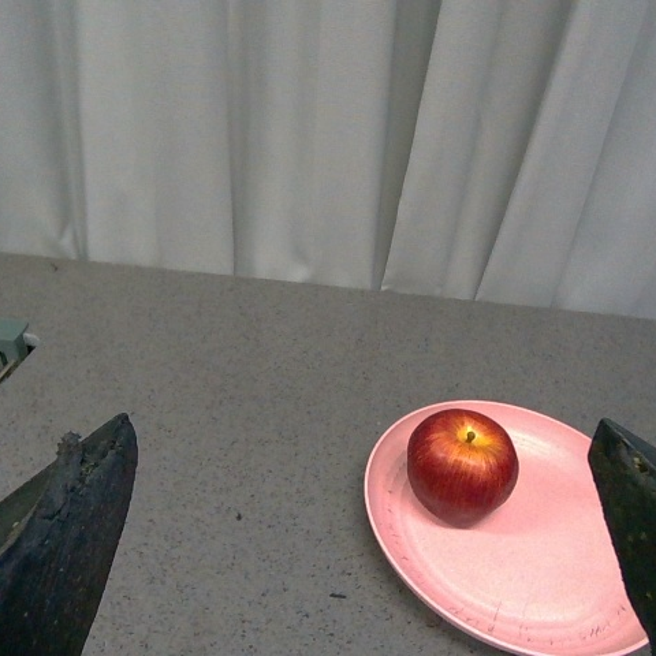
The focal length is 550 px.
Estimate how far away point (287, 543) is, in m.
0.400
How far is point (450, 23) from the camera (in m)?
0.541
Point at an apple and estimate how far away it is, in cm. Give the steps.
Pixel: (462, 461)
Endpoints: (420, 422), (501, 504)
Size in pixels = √((501 − 420)² + (504 − 422)²) = 115 px
Real size ≈ 7.9 cm
Distance = focal length × real size ÷ size in pixels = 550 × 7.9 ÷ 115 = 37.8 cm
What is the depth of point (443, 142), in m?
0.608
